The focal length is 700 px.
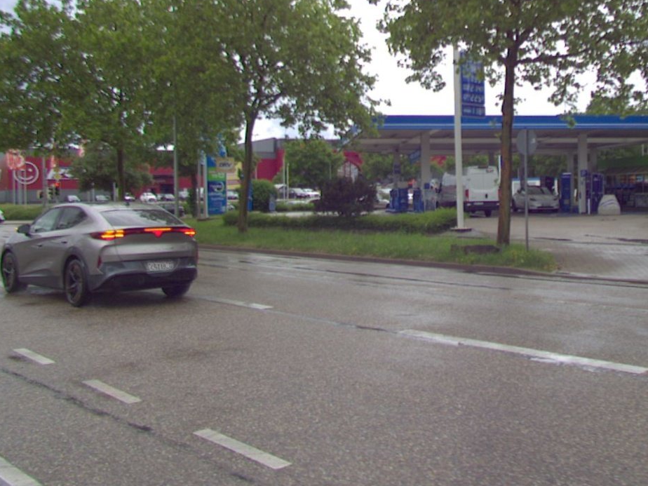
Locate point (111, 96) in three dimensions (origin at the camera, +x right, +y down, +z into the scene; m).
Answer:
(-9.54, -6.52, 33.02)

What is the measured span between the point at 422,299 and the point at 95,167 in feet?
211

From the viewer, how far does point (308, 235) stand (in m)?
27.2

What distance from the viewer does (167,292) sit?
420 inches

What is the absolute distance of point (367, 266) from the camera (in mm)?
19030

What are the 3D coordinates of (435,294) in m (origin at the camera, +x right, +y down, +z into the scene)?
(1.94, 0.88, 12.00)

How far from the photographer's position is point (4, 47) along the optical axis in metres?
33.2

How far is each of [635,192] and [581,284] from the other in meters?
35.0

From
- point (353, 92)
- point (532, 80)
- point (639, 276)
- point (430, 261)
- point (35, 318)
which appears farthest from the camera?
point (353, 92)

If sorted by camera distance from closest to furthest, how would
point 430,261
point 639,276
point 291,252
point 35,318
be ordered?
point 35,318
point 639,276
point 430,261
point 291,252

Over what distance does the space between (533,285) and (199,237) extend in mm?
6285

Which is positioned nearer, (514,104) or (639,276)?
(639,276)

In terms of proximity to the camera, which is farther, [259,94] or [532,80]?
[259,94]

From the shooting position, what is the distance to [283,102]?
25.2 m

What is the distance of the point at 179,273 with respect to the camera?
35.0 ft

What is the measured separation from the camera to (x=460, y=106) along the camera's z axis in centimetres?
2505

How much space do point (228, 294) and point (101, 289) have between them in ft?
9.21

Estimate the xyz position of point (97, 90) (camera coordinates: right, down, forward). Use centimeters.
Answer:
(-1020, -678, 3322)

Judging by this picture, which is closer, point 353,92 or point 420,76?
point 420,76

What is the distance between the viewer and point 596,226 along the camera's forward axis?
30416 millimetres

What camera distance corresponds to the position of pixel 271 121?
83.5 feet

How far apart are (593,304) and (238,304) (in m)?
5.56

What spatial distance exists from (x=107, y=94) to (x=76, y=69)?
167 centimetres
